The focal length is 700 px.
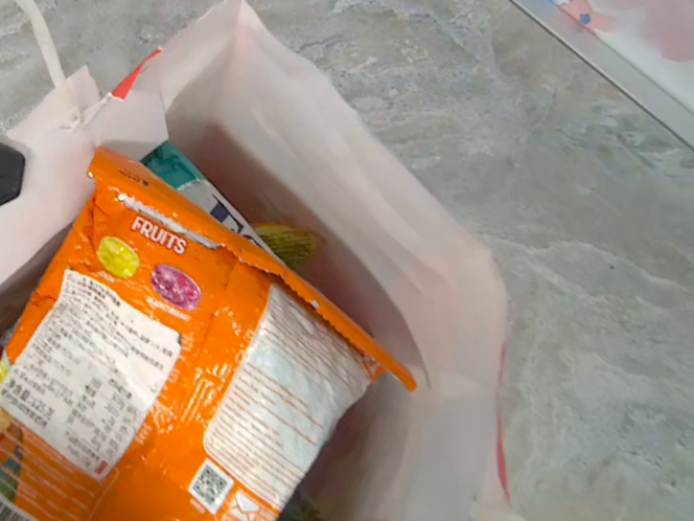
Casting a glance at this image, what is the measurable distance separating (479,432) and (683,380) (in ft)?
1.120

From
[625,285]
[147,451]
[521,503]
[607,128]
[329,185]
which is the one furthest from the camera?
[607,128]

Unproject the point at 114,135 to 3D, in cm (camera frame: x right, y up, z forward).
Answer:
(-8.2, 4.1, 23.9)

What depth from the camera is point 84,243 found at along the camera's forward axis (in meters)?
0.240

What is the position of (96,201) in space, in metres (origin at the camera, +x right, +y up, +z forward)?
(-0.090, 0.019, 0.244)

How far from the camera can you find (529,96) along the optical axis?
58.1 cm

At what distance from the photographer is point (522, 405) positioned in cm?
50.5

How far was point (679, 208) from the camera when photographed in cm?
57.7

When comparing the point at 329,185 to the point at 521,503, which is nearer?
the point at 329,185

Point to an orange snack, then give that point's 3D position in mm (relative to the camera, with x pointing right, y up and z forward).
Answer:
(163,393), at (-63, -44, 243)

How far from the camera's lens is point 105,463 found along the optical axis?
238 millimetres

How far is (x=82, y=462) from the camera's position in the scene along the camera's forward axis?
0.236 metres

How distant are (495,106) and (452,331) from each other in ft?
1.149

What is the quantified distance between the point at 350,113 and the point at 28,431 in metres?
0.148

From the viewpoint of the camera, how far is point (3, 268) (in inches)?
9.18

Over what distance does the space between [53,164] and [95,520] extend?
0.114 meters

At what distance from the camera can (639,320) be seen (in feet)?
1.781

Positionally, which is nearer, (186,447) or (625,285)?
(186,447)
